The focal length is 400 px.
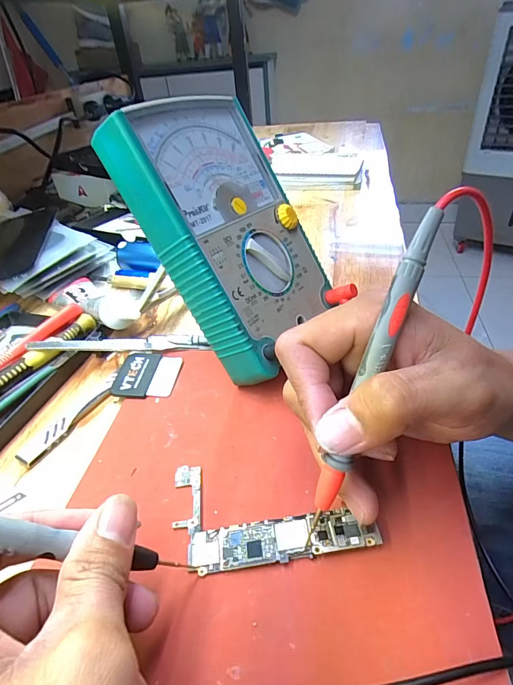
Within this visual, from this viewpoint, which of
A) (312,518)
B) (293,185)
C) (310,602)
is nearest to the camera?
(310,602)

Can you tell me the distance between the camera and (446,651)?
5.73 inches

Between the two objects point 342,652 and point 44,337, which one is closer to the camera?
point 342,652

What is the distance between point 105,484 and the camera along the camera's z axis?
210 millimetres

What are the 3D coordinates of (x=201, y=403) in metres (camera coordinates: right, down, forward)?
(-0.035, 0.039, 0.251)

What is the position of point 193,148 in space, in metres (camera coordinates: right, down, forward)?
(-0.038, -0.115, 0.235)

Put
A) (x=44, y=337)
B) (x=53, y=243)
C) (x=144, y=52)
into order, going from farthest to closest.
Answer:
1. (x=144, y=52)
2. (x=53, y=243)
3. (x=44, y=337)

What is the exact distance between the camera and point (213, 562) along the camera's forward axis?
0.571ft

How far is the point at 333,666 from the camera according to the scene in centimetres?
14.5

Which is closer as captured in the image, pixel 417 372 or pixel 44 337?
pixel 417 372

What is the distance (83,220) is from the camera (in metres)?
0.535

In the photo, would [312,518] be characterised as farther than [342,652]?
Yes

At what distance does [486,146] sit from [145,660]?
1962 millimetres

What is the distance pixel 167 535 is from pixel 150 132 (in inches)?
8.17

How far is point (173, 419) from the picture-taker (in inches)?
9.52

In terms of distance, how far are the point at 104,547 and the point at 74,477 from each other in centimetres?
10.5

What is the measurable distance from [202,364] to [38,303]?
0.642 feet

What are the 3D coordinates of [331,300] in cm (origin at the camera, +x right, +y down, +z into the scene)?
(5.3, -3.0, 28.4)

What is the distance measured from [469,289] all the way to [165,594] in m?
1.752

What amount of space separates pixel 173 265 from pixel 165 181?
4.5 cm

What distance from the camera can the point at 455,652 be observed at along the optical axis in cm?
14.5

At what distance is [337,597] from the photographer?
0.533 ft

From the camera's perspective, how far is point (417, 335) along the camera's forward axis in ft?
0.537
